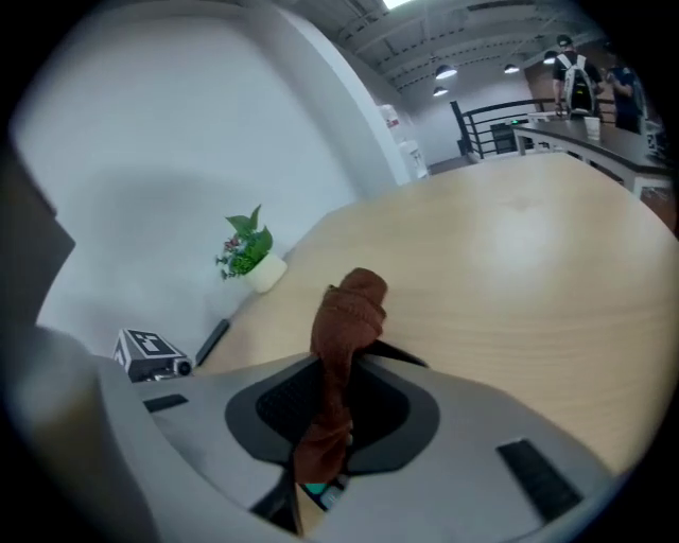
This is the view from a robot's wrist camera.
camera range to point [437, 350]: 12.5 centimetres.
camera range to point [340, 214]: 64.9 centimetres.
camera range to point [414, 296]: 18.4 centimetres.
